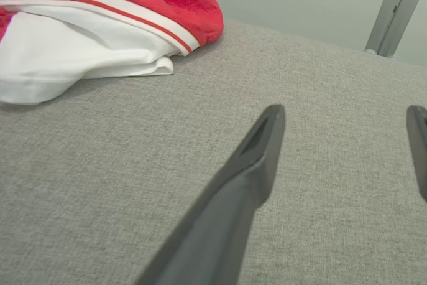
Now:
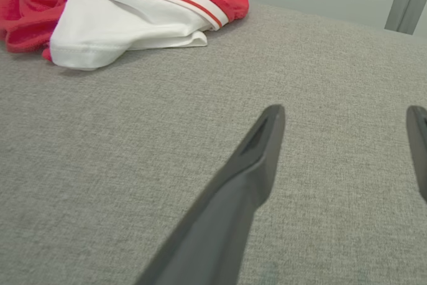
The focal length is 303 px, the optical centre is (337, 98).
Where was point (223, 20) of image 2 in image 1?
[193, 45]
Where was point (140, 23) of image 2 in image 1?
[96, 48]
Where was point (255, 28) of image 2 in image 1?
[229, 53]
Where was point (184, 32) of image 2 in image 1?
[148, 59]
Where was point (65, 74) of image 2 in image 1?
[3, 109]
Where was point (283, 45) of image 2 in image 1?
[260, 73]
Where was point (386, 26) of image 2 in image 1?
[368, 44]
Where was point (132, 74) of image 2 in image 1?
[82, 109]
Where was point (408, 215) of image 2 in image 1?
[391, 284]
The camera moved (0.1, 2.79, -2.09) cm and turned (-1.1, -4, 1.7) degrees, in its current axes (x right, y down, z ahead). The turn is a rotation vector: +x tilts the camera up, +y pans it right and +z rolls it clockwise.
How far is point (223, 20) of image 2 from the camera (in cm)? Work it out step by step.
In image 1: (193, 45)
Lens distortion: small
Corrected for the turn = (193, 45) rotated by (1.1, 4, -1.7) degrees = (216, 45)
Shift in y = 45 − 20 = 25 px
Pixels from centre = 45 − 98 = -53 px
Depth = (focal length × move down − pixels from centre × move ahead) / shift = (303 × 2.79 − (-53) × (-2.09)) / 25 = (845.37 − 110.77) / 25 = 734.6 / 25 = 29.4 cm
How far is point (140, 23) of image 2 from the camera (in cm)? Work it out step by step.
In image 1: (96, 48)
Lens distortion: too large to triangulate
Estimated depth ≈ 26.2 cm
